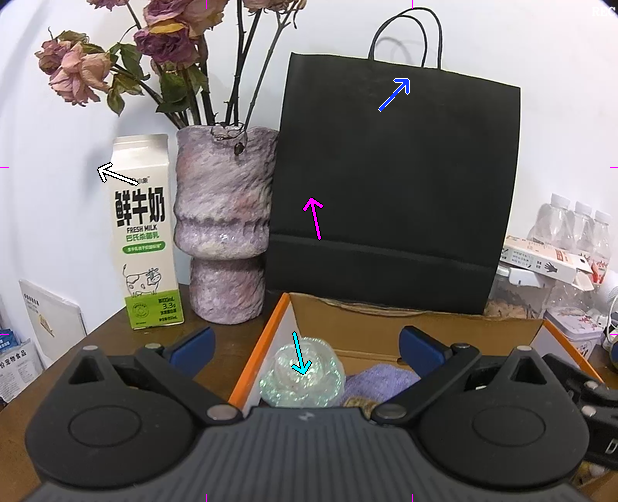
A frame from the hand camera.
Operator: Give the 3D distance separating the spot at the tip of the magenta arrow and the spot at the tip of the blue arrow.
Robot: 161 mm
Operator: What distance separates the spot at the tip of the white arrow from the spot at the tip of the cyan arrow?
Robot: 551 mm
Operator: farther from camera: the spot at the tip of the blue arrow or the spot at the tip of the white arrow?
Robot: the spot at the tip of the white arrow
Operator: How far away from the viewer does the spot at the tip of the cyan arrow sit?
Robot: 180 mm
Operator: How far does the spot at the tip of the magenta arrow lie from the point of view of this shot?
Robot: 288 mm
